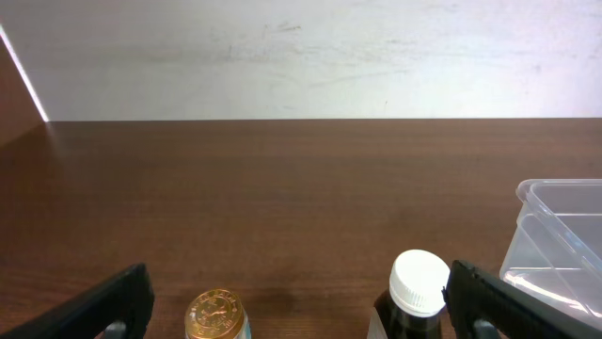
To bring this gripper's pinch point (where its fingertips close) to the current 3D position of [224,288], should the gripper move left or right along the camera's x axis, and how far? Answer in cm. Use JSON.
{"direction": "left", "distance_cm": 7.1}

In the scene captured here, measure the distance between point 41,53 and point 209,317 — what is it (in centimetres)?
63.6

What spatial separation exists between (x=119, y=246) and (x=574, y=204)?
435 mm

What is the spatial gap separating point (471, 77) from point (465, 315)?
0.594 meters

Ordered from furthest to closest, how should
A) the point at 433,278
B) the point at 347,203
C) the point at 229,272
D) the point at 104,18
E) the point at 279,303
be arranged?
1. the point at 104,18
2. the point at 347,203
3. the point at 229,272
4. the point at 279,303
5. the point at 433,278

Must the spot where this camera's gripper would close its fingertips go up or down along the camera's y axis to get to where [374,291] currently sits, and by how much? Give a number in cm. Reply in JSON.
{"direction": "down", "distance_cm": 7.7}

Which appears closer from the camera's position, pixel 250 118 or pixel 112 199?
pixel 112 199

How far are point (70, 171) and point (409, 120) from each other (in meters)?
0.594

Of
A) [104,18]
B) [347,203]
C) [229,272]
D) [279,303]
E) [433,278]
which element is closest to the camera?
[433,278]

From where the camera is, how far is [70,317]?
6.3cm

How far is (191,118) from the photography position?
2.041 feet

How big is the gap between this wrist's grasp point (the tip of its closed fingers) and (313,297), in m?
0.196

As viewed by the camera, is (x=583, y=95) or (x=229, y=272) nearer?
(x=229, y=272)

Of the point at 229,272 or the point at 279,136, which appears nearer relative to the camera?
the point at 229,272

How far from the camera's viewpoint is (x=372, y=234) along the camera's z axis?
0.340 metres

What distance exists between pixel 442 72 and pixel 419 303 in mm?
520

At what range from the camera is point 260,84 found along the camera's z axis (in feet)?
1.913

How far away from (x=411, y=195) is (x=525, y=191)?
162mm

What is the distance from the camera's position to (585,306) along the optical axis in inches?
7.24

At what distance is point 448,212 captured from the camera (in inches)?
14.53

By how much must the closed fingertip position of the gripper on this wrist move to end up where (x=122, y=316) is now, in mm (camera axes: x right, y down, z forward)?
(-46, 5, -15)

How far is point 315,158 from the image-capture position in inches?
19.03

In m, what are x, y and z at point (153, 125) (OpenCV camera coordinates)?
(-0.293, -0.088, 0.601)

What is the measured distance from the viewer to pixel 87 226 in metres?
0.356

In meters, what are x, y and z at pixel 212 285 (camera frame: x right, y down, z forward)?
(-0.084, 0.108, 0.285)

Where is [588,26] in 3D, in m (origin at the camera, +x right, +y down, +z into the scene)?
(0.490, -0.245, 0.519)

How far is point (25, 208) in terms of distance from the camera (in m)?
0.388
